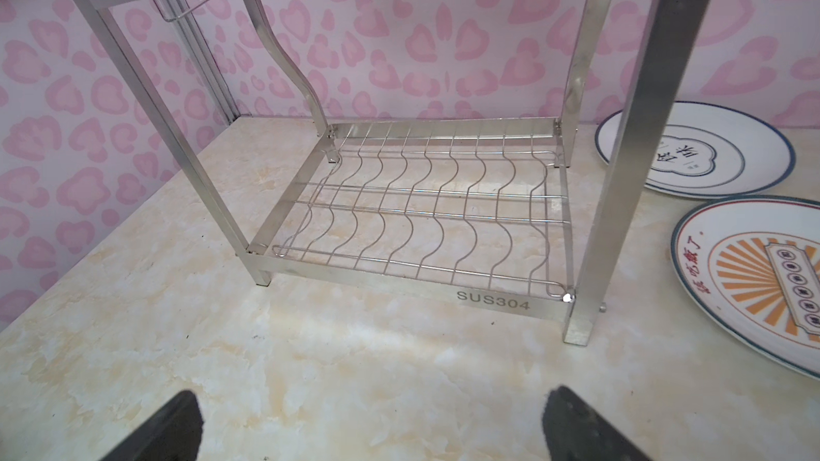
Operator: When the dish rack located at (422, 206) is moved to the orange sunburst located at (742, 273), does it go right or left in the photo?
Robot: right
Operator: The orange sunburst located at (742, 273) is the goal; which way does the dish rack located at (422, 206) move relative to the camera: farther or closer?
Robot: closer
